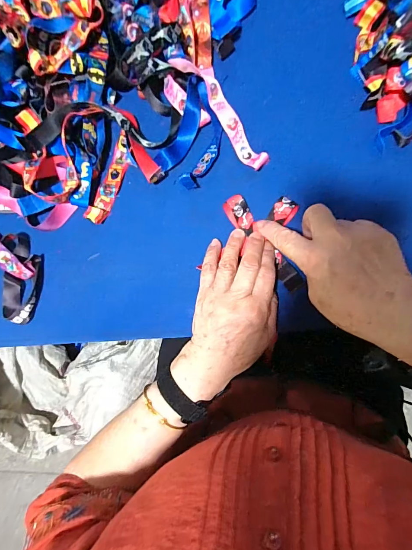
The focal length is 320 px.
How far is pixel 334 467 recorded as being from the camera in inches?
9.48

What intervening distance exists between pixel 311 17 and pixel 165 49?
17.6 centimetres

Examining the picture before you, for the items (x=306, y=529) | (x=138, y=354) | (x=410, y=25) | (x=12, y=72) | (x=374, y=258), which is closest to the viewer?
(x=306, y=529)

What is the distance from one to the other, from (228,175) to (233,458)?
0.302m

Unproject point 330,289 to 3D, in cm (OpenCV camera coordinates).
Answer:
(10.9, 1.4, 28.0)

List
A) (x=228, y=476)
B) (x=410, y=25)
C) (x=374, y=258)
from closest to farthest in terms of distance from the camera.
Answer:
(x=228, y=476) < (x=374, y=258) < (x=410, y=25)

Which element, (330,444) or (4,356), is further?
(4,356)

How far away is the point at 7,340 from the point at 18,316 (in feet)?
0.295

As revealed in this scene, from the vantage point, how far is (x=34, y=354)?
82.8 cm

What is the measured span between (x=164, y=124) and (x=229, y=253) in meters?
0.178

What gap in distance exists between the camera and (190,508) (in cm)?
22.5

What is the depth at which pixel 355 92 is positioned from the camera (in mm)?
377

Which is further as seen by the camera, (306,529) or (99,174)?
(99,174)

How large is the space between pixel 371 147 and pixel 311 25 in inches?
6.44

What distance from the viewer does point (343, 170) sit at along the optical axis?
1.213 ft

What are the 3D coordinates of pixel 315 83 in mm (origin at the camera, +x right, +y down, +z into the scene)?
(127, -218, 389)

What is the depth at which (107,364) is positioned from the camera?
784 mm

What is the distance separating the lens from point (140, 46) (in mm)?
375

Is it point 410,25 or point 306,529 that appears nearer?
point 306,529

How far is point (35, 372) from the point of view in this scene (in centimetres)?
84.2

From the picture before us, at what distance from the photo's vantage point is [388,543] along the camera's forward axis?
0.192 m

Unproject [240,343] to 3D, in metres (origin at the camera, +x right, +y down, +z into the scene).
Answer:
(0.035, 0.071, 0.323)

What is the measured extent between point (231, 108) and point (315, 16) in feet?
0.471
